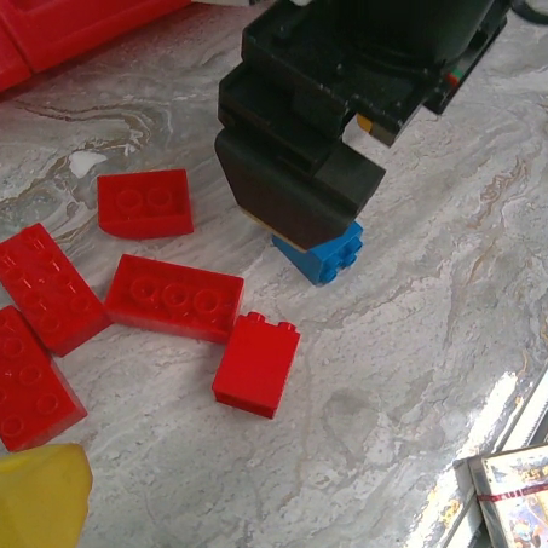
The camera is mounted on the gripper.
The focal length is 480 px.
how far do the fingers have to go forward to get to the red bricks 147 millimetres
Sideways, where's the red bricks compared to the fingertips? left: 77 millimetres
